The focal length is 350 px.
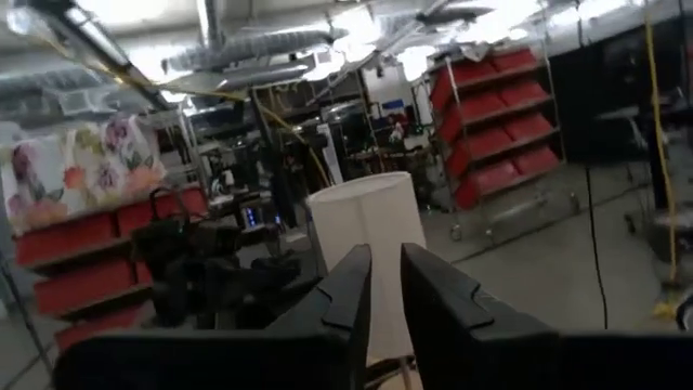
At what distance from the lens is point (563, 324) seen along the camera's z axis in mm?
2004

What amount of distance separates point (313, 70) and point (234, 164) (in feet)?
5.902

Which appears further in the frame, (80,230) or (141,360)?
(80,230)

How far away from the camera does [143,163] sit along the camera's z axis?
222.6 cm

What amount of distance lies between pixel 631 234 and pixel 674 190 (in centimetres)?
51.7

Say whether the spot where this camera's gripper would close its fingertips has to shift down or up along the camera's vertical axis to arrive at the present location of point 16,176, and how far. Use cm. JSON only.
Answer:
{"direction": "up", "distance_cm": 13.5}

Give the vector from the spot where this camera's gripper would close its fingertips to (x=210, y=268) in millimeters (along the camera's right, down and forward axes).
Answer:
(-169, 63, 290)

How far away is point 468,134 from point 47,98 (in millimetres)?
5042

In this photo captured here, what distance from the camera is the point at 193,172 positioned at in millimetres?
2705

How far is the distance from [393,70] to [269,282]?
16.743 feet

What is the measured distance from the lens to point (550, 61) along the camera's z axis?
3.364 meters

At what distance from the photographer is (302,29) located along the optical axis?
4.537 meters

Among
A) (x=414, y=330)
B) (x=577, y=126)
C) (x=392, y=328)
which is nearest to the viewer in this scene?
(x=414, y=330)

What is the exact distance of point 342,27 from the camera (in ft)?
15.057

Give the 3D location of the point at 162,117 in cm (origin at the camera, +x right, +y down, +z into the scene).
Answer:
(-140.3, -59.2, 262.9)

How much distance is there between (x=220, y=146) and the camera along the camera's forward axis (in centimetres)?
470.4

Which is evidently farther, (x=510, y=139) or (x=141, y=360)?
(x=510, y=139)

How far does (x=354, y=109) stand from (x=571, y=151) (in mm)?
2928

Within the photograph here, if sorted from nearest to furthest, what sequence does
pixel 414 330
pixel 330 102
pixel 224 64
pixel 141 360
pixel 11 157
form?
pixel 141 360 < pixel 414 330 < pixel 11 157 < pixel 224 64 < pixel 330 102

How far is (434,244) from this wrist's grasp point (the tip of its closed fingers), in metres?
3.753

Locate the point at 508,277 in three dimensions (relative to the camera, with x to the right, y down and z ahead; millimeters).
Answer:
(1216, 625, 2682)

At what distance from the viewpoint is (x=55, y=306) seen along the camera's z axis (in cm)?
219.3

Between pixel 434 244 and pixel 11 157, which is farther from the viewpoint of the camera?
pixel 434 244

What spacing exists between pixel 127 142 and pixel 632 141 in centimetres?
405.4

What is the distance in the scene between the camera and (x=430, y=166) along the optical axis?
4.903m

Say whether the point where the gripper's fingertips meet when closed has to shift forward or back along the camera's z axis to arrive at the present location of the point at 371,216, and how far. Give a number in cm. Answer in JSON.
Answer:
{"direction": "forward", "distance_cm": 35.8}

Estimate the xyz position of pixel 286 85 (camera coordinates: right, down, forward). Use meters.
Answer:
(-0.968, -1.704, 5.387)
